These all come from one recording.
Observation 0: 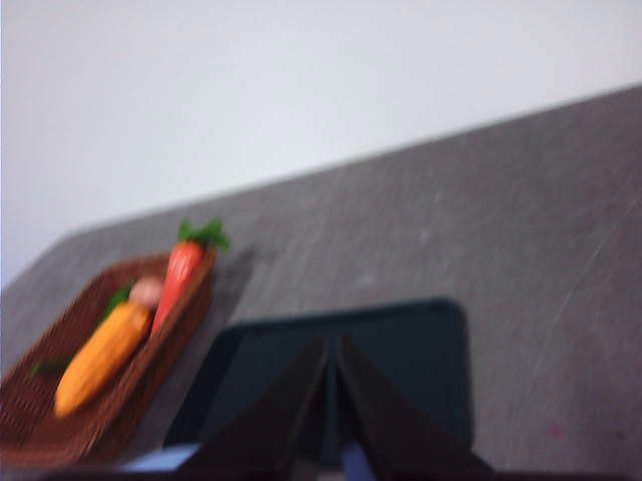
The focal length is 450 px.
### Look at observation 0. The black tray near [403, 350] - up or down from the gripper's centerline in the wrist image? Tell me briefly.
Down.

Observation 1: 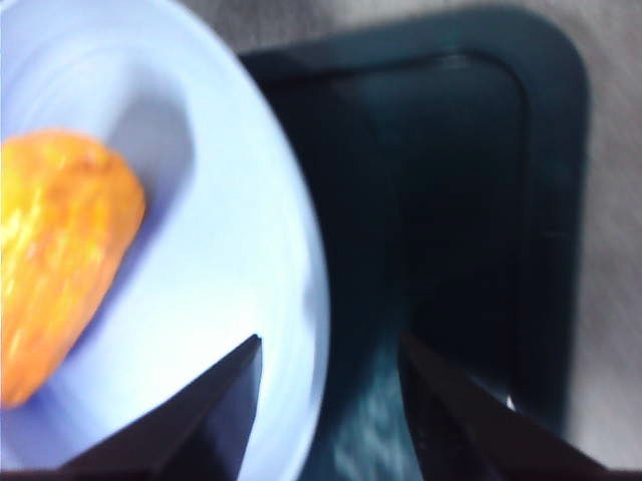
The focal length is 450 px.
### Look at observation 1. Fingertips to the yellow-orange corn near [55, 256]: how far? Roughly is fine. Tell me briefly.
0.09 metres away.

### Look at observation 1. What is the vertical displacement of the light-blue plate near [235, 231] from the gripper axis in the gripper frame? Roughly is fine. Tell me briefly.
Jog 0.02 metres up.

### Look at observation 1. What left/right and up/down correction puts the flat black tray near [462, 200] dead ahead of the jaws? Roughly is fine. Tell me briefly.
That's 0.03 metres to the right and 0.04 metres up.

